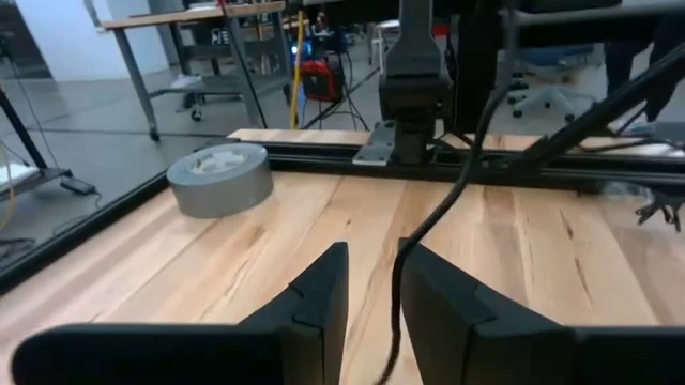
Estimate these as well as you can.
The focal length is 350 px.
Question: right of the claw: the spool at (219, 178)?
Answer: nope

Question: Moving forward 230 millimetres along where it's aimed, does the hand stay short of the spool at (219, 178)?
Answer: yep

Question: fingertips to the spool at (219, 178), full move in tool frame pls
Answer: left by 169 millimetres, then down by 73 millimetres, then forward by 320 millimetres

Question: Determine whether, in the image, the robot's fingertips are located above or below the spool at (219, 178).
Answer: below

